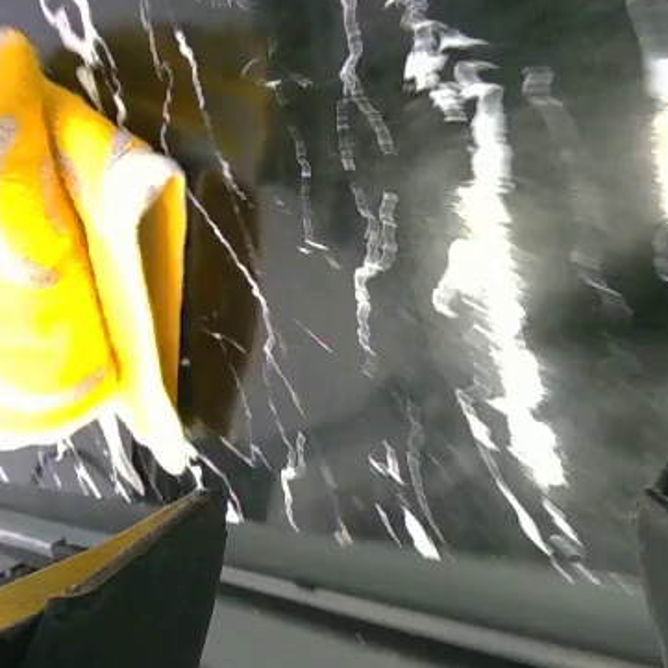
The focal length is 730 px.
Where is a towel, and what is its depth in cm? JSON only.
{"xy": [12, 226], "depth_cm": 20.5}
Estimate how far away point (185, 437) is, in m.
0.276
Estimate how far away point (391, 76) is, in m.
0.152
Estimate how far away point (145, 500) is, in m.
0.326
